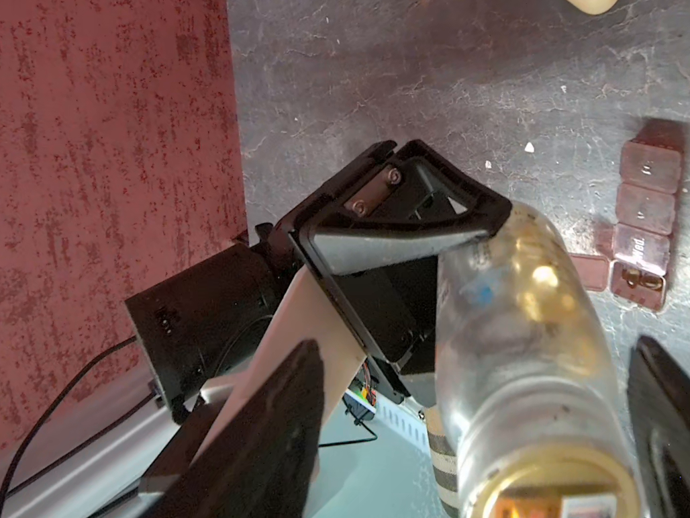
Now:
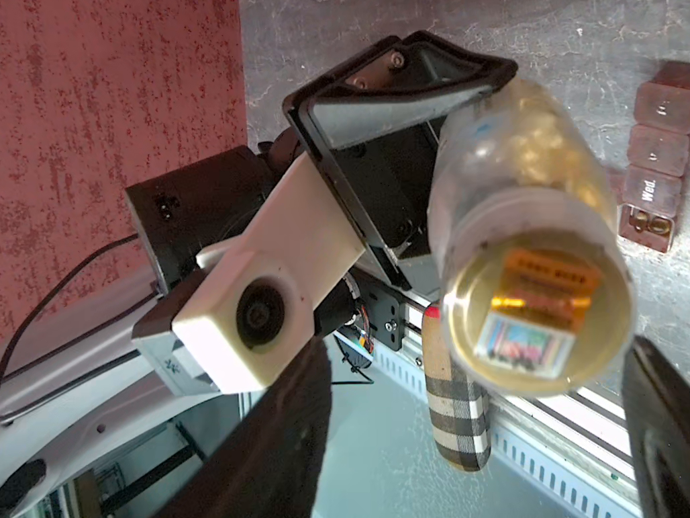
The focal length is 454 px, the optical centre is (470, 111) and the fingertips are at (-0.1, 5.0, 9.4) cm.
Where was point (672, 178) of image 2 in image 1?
[660, 236]
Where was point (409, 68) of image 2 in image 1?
[406, 183]
